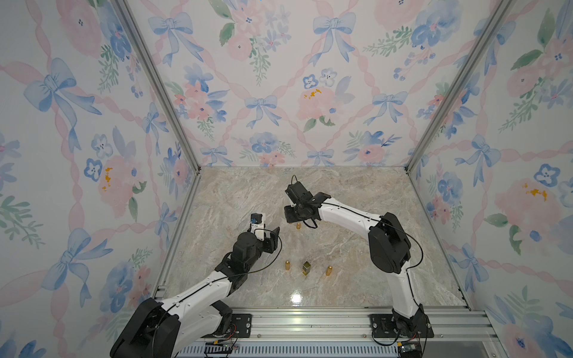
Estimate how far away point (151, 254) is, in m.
0.87
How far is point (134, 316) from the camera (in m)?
0.43
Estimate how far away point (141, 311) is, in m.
0.43
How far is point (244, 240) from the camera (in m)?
0.65
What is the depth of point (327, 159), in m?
1.24
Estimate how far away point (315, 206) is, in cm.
67.8
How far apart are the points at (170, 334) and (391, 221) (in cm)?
52.7
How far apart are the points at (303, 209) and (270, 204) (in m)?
0.39
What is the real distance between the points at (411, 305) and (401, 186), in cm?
67.9
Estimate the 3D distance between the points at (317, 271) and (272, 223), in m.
0.29
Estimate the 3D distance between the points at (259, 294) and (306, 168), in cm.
69.0
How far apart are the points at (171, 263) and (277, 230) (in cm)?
48.1
